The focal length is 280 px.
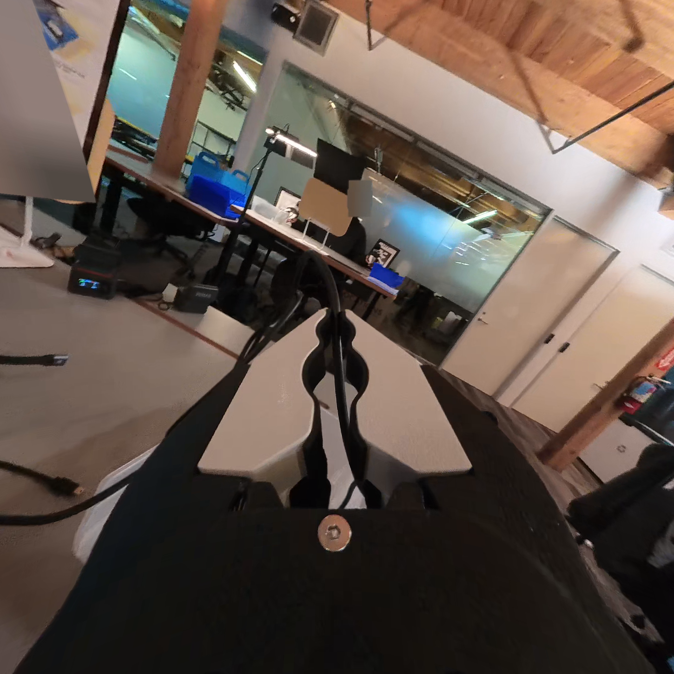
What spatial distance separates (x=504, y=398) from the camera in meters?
4.149

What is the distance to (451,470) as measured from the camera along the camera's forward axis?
0.064m

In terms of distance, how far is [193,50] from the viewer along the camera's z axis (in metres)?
2.346

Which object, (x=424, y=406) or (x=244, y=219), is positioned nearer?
(x=424, y=406)

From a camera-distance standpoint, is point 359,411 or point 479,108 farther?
point 479,108

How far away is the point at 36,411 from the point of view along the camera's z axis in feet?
1.168

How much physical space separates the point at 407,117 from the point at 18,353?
414.3 centimetres

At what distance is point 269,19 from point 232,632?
16.298 ft

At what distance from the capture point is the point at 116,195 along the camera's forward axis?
2.263 metres

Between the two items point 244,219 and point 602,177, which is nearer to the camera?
point 244,219

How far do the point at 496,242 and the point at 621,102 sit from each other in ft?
5.348

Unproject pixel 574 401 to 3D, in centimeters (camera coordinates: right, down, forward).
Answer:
(340.1, 92.9, 405.5)

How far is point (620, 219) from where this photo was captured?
130.52 inches

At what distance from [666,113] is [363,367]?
468.6cm

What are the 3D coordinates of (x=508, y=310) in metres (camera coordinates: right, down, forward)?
(2.335, -0.366, 3.850)

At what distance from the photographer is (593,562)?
1.901 m

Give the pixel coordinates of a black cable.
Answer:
(330, 281)

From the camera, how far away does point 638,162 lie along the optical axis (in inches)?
120.67
